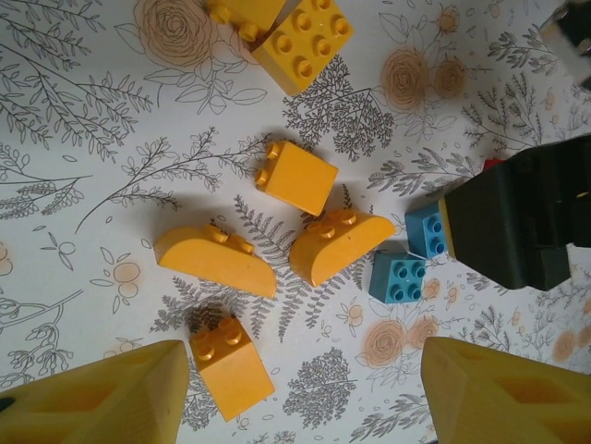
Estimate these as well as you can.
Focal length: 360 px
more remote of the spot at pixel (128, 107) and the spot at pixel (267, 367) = spot at pixel (267, 367)
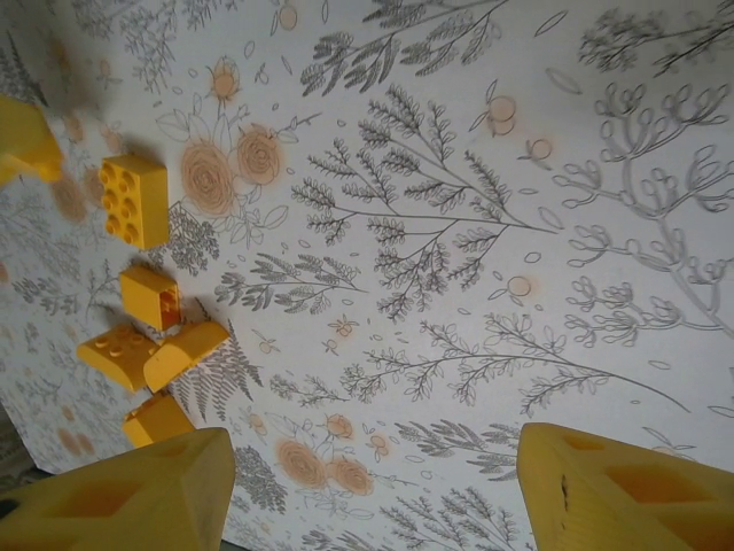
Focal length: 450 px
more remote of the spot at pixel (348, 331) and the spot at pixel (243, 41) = spot at pixel (348, 331)
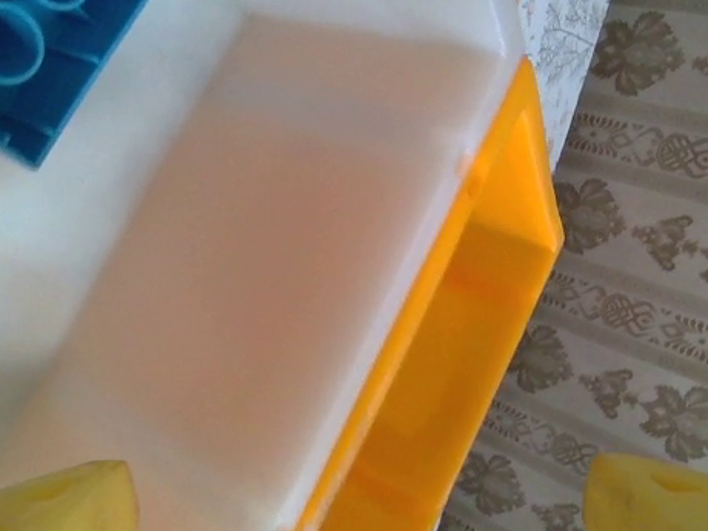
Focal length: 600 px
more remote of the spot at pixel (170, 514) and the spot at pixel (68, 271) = spot at pixel (68, 271)
